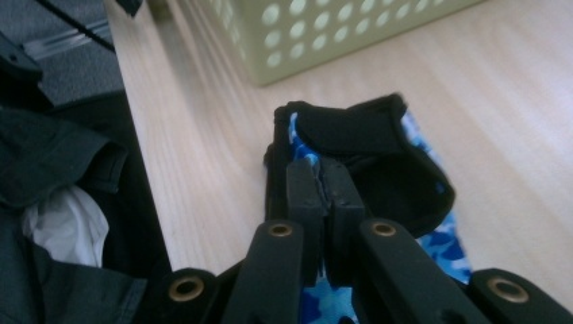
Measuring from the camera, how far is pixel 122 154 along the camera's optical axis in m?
0.263

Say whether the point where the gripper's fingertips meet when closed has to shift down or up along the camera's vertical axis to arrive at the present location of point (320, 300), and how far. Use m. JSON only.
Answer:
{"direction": "down", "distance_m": 0.033}

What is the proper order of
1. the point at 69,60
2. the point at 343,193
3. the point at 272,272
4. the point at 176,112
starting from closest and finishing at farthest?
1. the point at 272,272
2. the point at 343,193
3. the point at 176,112
4. the point at 69,60

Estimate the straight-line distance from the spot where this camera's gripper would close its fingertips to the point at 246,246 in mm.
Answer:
60

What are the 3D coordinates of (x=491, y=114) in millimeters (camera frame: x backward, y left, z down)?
(-179, -126, -29)

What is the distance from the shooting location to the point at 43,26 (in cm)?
114.0

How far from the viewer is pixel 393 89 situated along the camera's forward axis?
18.9 cm

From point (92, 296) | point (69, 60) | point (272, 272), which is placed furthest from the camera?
point (69, 60)

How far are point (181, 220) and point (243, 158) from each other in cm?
4.8

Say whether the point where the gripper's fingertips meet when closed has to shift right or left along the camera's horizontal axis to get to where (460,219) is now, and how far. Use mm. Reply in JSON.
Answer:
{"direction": "right", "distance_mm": 82}

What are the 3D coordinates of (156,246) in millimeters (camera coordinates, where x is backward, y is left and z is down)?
(-278, 123, 80)

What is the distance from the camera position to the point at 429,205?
0.105 m

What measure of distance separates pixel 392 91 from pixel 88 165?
23.6 cm

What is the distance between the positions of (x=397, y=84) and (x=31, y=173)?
28.1cm

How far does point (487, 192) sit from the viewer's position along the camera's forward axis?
15.9 centimetres

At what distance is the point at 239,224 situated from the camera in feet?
0.509

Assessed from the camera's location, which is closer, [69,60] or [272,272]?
[272,272]

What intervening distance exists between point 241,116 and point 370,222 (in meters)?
0.128

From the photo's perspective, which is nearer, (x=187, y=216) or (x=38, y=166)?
(x=187, y=216)

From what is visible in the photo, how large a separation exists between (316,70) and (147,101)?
0.113 meters

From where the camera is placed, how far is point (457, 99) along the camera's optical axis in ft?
0.604

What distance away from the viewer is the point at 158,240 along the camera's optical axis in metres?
0.283

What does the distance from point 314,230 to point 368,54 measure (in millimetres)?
162

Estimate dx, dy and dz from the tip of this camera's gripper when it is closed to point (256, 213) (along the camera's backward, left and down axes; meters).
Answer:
(-0.045, 0.025, 0.021)

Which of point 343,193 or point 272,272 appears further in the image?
point 343,193

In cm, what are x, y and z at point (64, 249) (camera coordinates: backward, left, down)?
(-23.1, 17.6, 6.9)

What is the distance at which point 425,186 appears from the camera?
0.353ft
